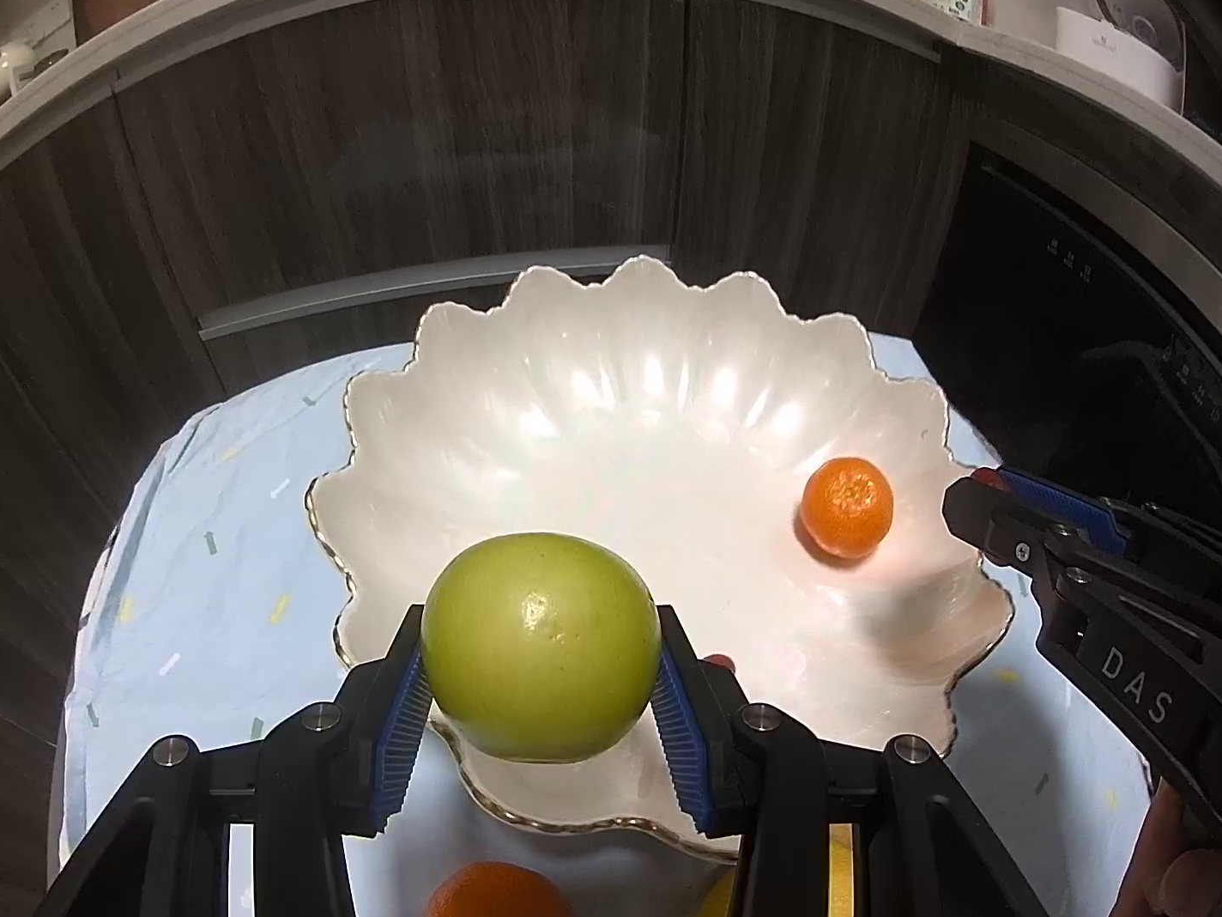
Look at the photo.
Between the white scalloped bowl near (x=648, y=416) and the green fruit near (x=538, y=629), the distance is 8.6 inches.
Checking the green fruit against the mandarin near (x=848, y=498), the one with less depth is the green fruit.
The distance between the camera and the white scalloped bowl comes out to 11.1 inches.
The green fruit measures 1.7 inches across.
